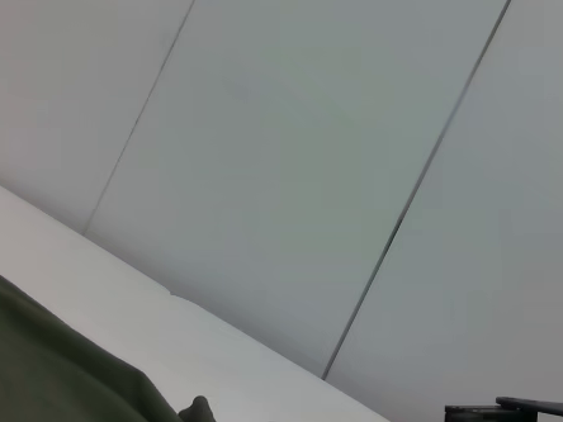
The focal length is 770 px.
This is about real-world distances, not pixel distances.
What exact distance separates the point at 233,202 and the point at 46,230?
0.750ft

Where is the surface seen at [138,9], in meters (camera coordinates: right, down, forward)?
(-0.192, -0.273, 1.038)

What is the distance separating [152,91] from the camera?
1023 millimetres

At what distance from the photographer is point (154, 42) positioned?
1027 millimetres

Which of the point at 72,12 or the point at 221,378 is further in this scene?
the point at 72,12

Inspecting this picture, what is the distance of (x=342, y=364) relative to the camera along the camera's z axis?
891 mm

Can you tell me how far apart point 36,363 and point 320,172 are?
0.49 m

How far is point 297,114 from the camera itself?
3.092 ft

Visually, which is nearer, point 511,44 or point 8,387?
point 8,387

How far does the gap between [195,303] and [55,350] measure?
426mm

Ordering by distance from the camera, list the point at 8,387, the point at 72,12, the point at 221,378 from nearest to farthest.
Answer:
the point at 8,387
the point at 221,378
the point at 72,12

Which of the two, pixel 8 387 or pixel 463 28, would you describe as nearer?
pixel 8 387

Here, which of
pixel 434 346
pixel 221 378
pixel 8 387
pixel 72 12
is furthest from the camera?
pixel 72 12

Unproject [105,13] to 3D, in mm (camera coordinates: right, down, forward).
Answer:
(-241, -272, 1055)

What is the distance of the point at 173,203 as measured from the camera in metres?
1.00

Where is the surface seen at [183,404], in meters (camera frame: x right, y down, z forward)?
(-0.072, 0.142, 0.571)

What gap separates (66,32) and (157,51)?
14.9cm

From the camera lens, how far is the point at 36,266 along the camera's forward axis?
74.9cm

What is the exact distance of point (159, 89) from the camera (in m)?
1.02

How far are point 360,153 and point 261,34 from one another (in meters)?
0.20

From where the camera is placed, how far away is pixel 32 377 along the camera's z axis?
48.0cm

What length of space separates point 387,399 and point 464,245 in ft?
0.63

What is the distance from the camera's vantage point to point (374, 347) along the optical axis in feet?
2.89
